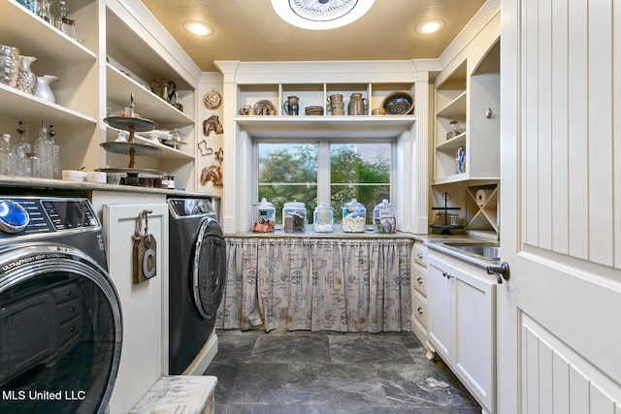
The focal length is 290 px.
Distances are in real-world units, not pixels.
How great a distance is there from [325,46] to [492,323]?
2194 mm

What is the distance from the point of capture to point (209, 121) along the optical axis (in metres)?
2.77

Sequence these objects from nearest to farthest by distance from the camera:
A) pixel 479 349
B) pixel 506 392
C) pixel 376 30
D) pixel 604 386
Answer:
1. pixel 604 386
2. pixel 506 392
3. pixel 479 349
4. pixel 376 30

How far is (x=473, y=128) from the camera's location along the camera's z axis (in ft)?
6.93

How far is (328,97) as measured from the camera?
2.71 m

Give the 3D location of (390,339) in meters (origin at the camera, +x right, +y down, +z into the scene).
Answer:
(0.65, 1.07, 2.31)

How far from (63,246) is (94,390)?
16.7 inches

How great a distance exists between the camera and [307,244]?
97.3 inches

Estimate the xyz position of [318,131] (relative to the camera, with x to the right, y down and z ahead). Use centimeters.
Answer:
(8, -74, 281)

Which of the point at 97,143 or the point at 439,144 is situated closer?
the point at 97,143

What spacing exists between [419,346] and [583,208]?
1.90 meters

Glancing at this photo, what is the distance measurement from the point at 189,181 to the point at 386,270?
6.66ft

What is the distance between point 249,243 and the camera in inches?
97.8

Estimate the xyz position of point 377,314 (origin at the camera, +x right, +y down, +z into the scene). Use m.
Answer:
(0.58, 0.92, 2.44)

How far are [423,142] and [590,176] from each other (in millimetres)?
2064

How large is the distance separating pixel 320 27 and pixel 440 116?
1.41 m

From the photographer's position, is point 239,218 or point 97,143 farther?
point 239,218

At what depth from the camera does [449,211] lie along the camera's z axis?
8.91 ft

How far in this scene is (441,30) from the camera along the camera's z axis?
6.89 feet

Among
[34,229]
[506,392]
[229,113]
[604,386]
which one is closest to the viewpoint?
[604,386]

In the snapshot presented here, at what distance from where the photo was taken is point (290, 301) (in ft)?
8.08

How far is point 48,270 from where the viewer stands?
2.17ft

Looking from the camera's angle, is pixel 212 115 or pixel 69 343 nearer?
pixel 69 343
